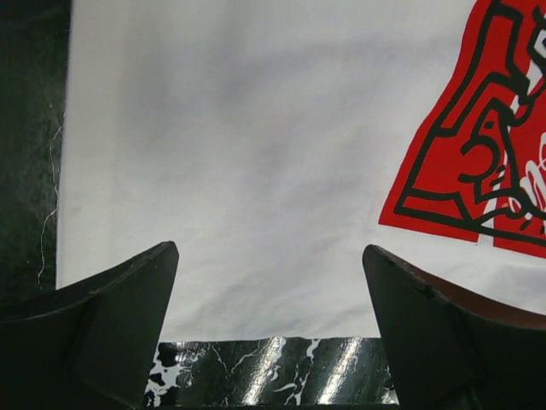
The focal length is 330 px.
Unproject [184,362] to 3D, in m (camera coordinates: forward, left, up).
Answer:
(0.269, 0.073, -0.126)

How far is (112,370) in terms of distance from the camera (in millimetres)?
90

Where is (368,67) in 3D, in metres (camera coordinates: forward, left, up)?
(0.211, -0.060, 0.089)

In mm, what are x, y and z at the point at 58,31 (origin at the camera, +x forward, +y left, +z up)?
(160, 105, 86)

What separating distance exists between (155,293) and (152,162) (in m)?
0.10

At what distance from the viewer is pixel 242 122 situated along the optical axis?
203mm

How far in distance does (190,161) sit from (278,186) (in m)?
0.06

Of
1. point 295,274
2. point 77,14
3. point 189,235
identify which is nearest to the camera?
point 77,14

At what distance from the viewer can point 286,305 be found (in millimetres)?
274

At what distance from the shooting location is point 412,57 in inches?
8.50

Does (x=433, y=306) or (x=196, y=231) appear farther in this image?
(x=196, y=231)

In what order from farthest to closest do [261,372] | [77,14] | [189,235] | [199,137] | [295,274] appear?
[261,372]
[295,274]
[189,235]
[199,137]
[77,14]

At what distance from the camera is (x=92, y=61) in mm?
169

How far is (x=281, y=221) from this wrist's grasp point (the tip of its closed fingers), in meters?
0.09

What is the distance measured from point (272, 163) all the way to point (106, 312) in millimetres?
151

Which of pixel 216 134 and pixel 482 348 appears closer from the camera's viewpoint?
pixel 482 348

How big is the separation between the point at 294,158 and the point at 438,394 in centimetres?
16.3

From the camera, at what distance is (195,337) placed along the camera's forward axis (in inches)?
10.31

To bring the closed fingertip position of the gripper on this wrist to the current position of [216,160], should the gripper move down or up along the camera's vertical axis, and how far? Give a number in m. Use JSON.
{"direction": "up", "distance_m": 0.049}

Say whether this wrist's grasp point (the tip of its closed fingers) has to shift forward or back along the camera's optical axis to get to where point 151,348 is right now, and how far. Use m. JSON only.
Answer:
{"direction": "back", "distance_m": 0.031}

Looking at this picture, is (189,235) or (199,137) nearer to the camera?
(199,137)

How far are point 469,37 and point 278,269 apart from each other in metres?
0.21

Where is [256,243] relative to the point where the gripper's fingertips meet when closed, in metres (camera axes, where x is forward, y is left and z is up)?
(0.092, 0.011, -0.006)

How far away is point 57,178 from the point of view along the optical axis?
0.19m

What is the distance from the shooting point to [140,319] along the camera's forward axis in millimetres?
107

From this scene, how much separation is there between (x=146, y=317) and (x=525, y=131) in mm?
309

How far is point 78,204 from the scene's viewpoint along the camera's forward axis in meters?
0.20
